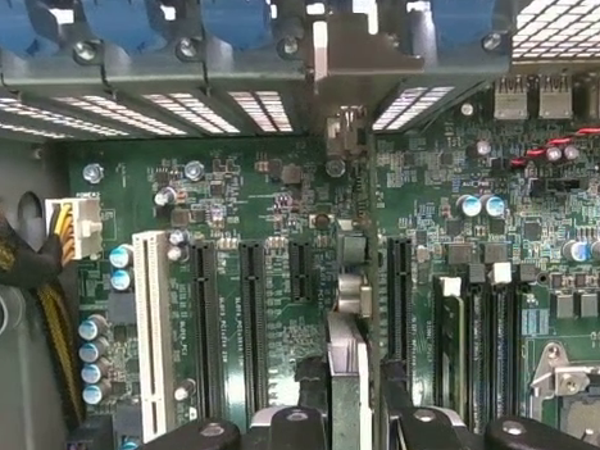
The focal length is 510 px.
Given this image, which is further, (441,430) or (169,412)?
(169,412)

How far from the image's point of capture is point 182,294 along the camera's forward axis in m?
0.22

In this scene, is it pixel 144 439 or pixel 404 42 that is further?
pixel 144 439

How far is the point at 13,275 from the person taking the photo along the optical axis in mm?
154

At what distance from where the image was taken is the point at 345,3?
98 millimetres

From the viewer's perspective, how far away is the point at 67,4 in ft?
0.33

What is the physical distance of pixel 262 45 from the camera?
3.89 inches

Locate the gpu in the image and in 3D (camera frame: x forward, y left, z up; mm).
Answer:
(349, 390), at (127, -13, -42)

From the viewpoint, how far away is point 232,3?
0.285ft

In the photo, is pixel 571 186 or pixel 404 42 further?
pixel 571 186

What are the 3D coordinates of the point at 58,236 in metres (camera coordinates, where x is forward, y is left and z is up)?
(0.179, 0.083, -0.004)

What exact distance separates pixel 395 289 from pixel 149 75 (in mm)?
140

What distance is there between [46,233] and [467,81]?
154 mm

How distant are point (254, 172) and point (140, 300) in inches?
2.71

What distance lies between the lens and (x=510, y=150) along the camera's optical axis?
0.21m

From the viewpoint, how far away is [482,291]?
20.8 centimetres

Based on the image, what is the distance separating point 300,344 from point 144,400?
0.07 metres

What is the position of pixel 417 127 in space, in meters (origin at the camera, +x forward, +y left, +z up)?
(0.196, -0.046, 0.038)
